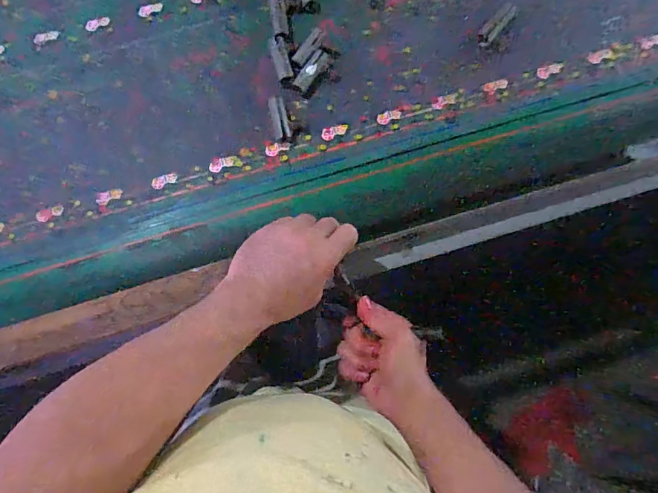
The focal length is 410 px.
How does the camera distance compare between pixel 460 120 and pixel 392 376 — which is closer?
pixel 392 376

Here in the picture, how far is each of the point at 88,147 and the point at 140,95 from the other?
0.098 meters

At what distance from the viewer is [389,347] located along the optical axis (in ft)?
1.573

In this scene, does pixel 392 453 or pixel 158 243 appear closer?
pixel 392 453

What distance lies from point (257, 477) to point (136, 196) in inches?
14.42

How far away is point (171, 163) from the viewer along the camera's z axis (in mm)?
514

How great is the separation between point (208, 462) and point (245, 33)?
1.689ft

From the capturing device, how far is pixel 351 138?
545 mm

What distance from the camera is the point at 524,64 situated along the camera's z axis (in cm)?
57.7

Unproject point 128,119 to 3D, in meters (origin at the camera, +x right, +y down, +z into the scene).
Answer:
(-0.264, -0.168, 0.516)

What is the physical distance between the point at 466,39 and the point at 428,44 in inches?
2.00

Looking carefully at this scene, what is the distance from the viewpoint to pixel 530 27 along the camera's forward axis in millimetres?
585

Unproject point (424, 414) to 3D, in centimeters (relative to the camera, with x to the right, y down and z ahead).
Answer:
(9.8, 17.4, 45.3)

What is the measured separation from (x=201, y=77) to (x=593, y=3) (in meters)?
0.560

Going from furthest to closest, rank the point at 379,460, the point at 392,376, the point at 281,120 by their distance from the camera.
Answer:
the point at 281,120
the point at 392,376
the point at 379,460

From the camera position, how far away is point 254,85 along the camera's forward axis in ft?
1.752

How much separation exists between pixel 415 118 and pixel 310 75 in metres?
0.151

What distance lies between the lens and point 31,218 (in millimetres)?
490

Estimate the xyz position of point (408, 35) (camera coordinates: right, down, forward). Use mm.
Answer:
(108, -295, 577)

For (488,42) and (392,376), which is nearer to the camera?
(392,376)

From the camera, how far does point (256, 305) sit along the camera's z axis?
0.399 meters

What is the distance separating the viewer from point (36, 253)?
0.488 metres

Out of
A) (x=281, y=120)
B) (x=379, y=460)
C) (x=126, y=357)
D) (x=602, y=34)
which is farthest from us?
(x=602, y=34)
